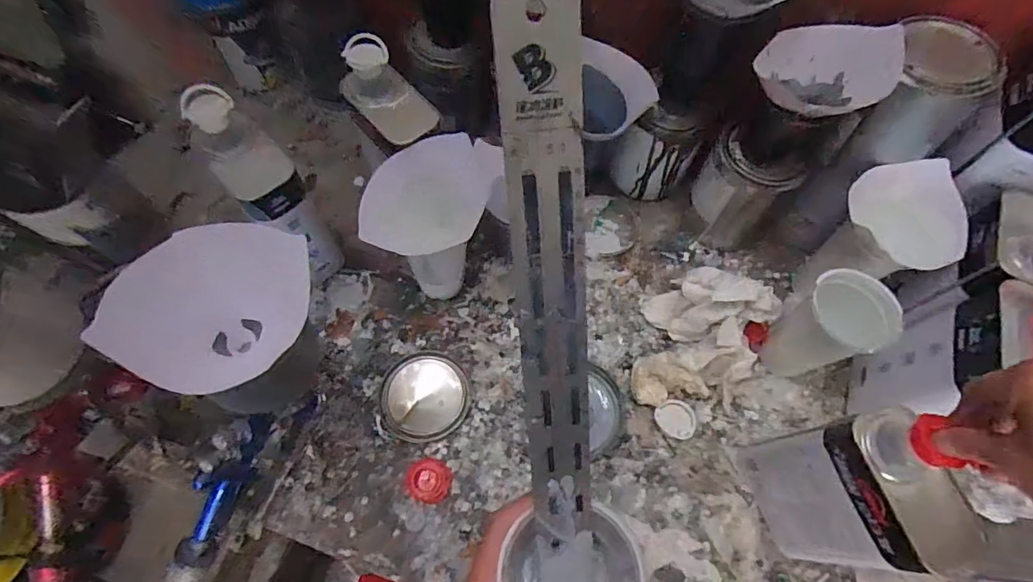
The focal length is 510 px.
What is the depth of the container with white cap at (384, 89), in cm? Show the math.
Opposite edges: (345, 43), (419, 139)
Real span ≈ 12.0 cm
Apparent span = √((419 − 345)² + (139 − 43)²) = 121 px
Depth = focal length × real span ÷ apparent span = 510 × 12.0 ÷ 121 = 50.6 cm
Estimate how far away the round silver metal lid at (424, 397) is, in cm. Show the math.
Opposite edges: (379, 397), (470, 397)
Real span ≈ 10.1 cm
Apparent span = 470 − 379 = 91 px
Depth = focal length × real span ÷ apparent span = 510 × 10.1 ÷ 91 = 56.6 cm
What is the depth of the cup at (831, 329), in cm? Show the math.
Opposite edges: (760, 352), (902, 309)
Real span ≈ 16.0 cm
Apparent span = √((902 − 760)² + (352 − 309)²) = 148 px
Depth = focal length × real span ÷ apparent span = 510 × 16.0 ÷ 148 = 55.1 cm
